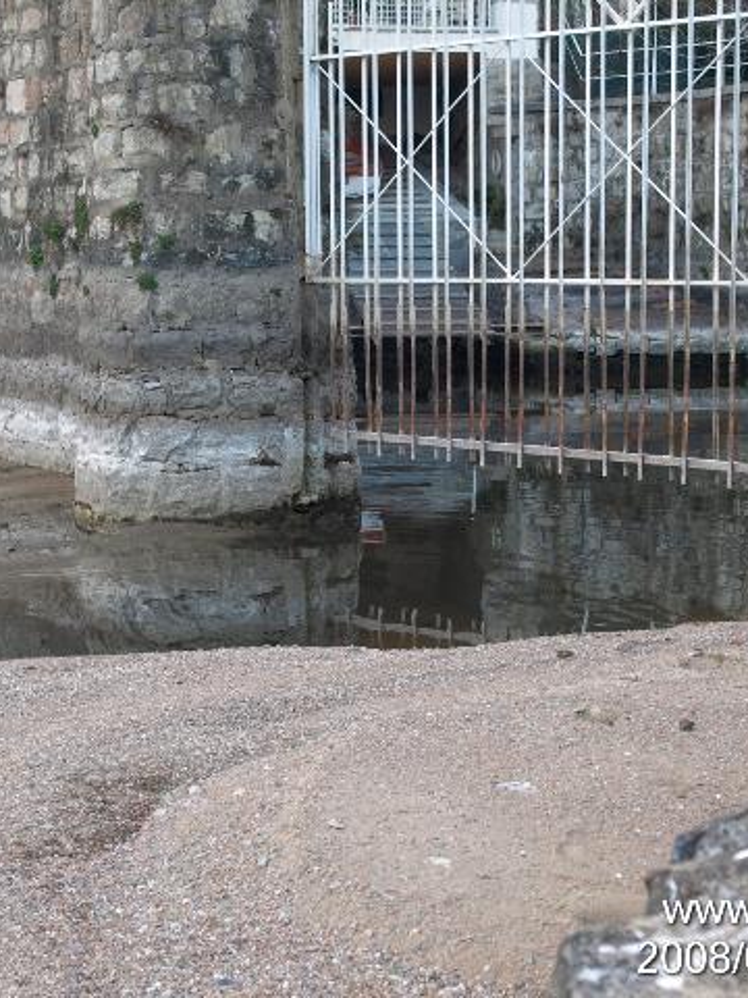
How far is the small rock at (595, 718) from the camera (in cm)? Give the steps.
Endpoints: (573, 711), (617, 720)
Real span ≈ 13.2 cm
Span in pixels = √((617 − 573)² + (720 − 711)²) = 45 px
Focal length ≈ 1860 px
Depth = focal length × real span ÷ span in pixels = 1860 × 13.2 ÷ 45 = 545.6 cm
